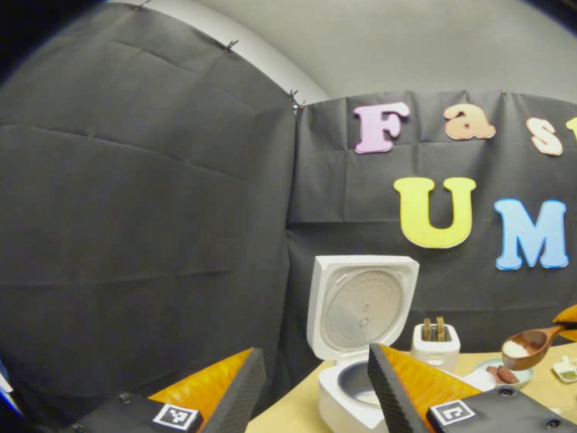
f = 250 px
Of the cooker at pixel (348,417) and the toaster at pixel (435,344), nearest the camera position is the cooker.
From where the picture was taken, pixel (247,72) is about 1106 mm away.
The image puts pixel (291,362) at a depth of 1030 mm.
